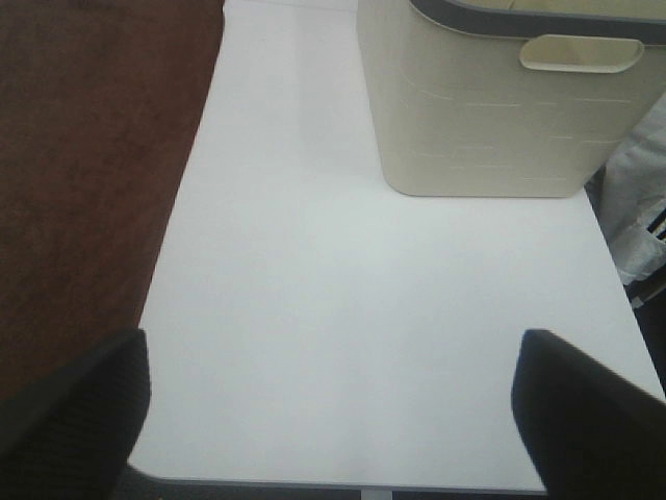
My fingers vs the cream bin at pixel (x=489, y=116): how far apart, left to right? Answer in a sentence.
The arm's lateral step to align the jaws with the cream bin at pixel (x=489, y=116) is 5.3 inches right.
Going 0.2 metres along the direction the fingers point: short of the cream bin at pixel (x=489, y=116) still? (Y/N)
Y.
